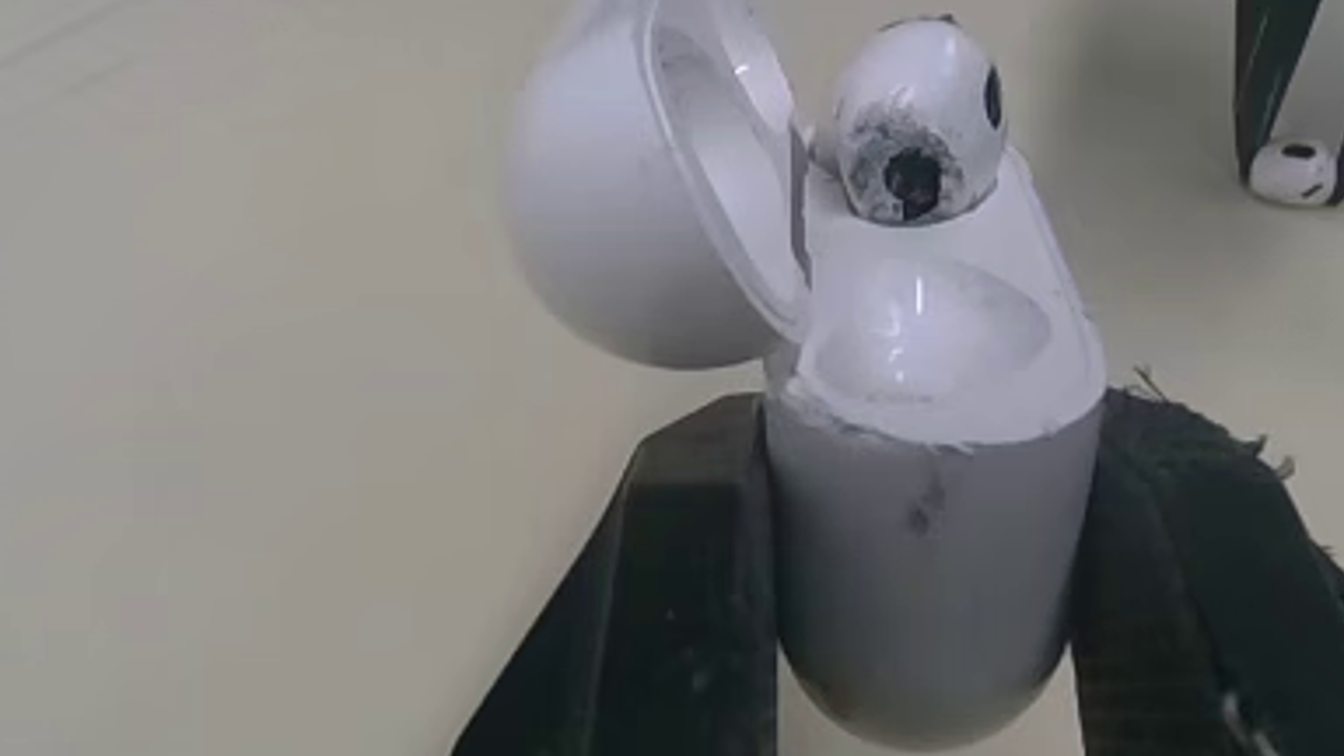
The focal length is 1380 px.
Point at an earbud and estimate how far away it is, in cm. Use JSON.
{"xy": [918, 131], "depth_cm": 8.7}
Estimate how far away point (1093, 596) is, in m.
0.080
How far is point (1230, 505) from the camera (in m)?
0.074
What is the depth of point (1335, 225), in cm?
28.6
